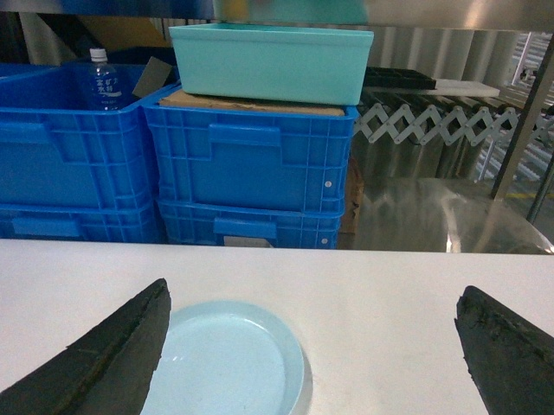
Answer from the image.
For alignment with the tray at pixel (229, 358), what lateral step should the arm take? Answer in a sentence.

The left/right displacement of the tray at pixel (229, 358) relative to the tool tip is 6.8 centimetres to the left.

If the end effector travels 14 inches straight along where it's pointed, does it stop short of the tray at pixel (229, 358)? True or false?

False.

